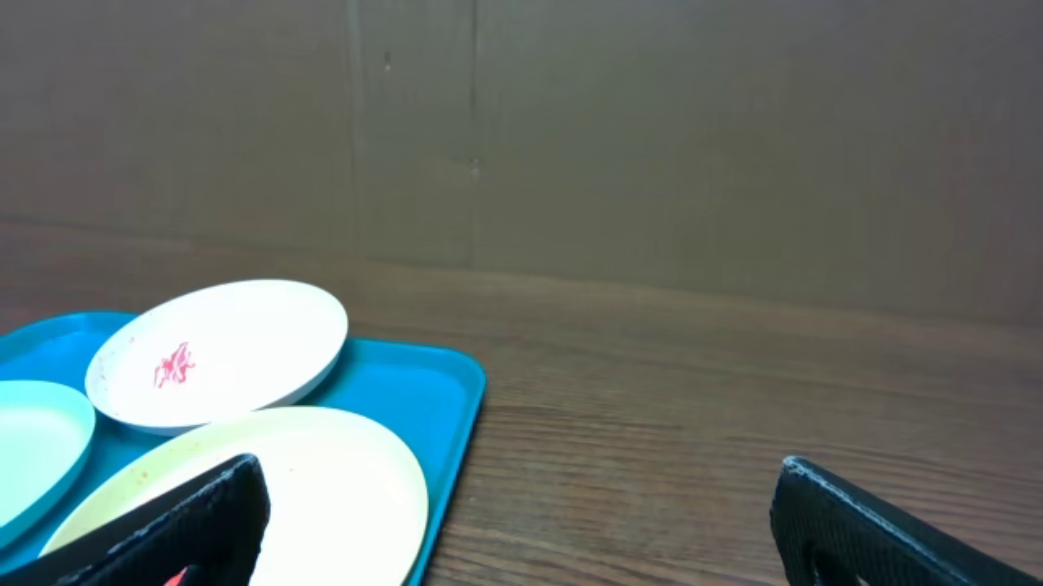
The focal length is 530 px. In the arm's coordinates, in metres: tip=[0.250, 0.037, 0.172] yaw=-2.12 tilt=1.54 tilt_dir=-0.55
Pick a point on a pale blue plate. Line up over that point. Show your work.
Pale blue plate: at (44, 409)
Spot straight below the gripper: below the image
Error right in the image ≈ -0.332 m
Error up in the image ≈ 0.226 m
Image right, in the arm's axes = (cos(yaw), sin(yaw)) = (cos(-2.12), sin(-2.12)) = (-0.522, -0.853)
Image up, in the arm's axes = (-sin(yaw), cos(yaw)) = (0.853, -0.522)
Move = error right * image right + error up * image up = -0.332 * (-0.522, -0.853) + 0.226 * (0.853, -0.522) = (0.366, 0.165) m
Goal = tip + move = (0.250, 0.037) + (0.366, 0.165) = (0.616, 0.202) m
Length of the move = sqrt(0.366^2 + 0.165^2) = 0.401 m
Already lined up (within 0.02 m)? 0.401 >= 0.02, so no
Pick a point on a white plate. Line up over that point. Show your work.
White plate: at (222, 355)
Spot straight below the gripper: below the image
Error right in the image ≈ -0.244 m
Error up in the image ≈ 0.302 m
Image right, in the arm's axes = (cos(yaw), sin(yaw)) = (cos(-2.12), sin(-2.12)) = (-0.522, -0.853)
Image up, in the arm's axes = (-sin(yaw), cos(yaw)) = (0.853, -0.522)
Move = error right * image right + error up * image up = -0.244 * (-0.522, -0.853) + 0.302 * (0.853, -0.522) = (0.385, 0.050) m
Goal = tip + move = (0.250, 0.037) + (0.385, 0.050) = (0.635, 0.087) m
Length of the move = sqrt(0.385^2 + 0.050^2) = 0.388 m
Already lined up (within 0.02 m)? 0.388 >= 0.02, so no
